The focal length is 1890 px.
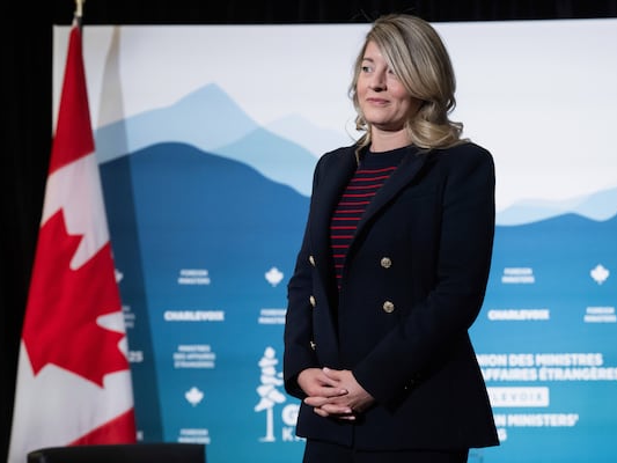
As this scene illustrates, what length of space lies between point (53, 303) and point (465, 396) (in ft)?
13.6

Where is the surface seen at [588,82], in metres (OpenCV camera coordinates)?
(1.18, -0.63, 7.95)

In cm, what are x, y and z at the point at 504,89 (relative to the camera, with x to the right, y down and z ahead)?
(83, -60, 799)

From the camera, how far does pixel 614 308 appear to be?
787 cm

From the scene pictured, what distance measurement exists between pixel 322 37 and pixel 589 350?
5.69ft

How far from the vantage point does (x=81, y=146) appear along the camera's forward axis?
7.72m

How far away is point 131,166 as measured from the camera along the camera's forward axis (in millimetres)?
8151

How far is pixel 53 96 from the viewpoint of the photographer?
8160mm

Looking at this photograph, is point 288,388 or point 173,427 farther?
point 173,427

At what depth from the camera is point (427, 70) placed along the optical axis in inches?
147

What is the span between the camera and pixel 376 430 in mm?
3554

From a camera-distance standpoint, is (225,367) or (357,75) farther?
(225,367)

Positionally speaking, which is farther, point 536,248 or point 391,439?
point 536,248

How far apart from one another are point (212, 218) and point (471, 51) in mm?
1313

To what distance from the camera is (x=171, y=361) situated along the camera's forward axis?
26.3 ft

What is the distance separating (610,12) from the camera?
26.8 ft

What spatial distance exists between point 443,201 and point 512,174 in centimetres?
433

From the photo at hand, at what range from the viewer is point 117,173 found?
8175 millimetres

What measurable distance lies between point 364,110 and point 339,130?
4209mm

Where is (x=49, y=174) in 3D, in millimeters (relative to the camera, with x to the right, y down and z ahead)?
(-1057, -234, 7715)

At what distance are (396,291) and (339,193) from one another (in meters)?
0.33
